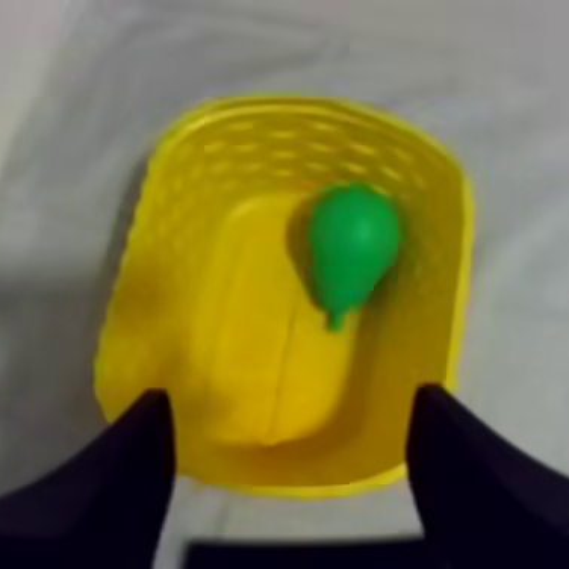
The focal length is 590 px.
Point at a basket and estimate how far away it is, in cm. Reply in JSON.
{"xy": [289, 389], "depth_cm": 41.0}
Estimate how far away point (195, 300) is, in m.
0.424
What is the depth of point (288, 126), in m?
0.376
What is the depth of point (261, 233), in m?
0.444
